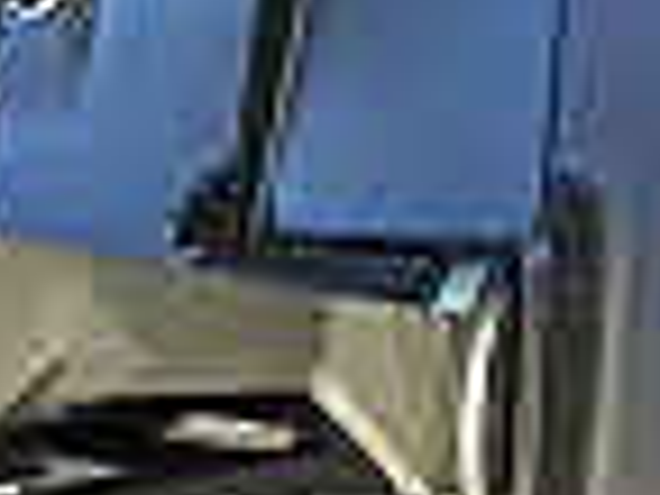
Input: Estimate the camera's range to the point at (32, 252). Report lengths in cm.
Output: Its depth is about 17.9 centimetres.
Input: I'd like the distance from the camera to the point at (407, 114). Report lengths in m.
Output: The point at (407, 114) sits about 0.482 metres away.
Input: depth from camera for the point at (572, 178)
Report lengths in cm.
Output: Depth: 39.5 centimetres.
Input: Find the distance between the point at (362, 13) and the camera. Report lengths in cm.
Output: Close to 51.2 centimetres.
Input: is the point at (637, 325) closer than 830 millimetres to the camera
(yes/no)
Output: Yes
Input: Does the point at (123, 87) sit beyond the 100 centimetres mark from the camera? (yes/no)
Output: No
